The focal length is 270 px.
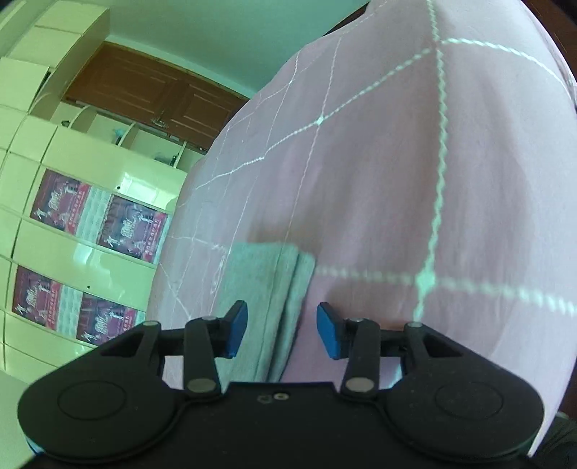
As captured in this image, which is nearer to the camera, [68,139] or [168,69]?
[68,139]

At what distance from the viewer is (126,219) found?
5.333ft

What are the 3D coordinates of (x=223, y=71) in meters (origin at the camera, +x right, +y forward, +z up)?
(-0.584, 2.200, 1.705)

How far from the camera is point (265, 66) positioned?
6.657 ft

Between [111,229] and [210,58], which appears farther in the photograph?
[210,58]

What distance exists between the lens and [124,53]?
1.76 meters

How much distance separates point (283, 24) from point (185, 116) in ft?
3.88

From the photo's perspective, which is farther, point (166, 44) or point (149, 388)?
point (166, 44)

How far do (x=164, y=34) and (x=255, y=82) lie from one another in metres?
1.03

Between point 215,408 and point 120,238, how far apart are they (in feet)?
6.25

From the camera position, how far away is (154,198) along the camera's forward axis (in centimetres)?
171.6

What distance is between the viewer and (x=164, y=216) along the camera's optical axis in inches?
69.29

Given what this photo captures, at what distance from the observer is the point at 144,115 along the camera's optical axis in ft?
6.34

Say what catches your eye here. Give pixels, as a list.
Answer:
- bed (397,162)
- pants (267,285)

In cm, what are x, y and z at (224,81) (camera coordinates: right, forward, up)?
(-59.7, 232.3, 166.9)

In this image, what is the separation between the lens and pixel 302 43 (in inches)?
65.51

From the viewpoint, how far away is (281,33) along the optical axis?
1.59m

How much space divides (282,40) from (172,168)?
4.321ft
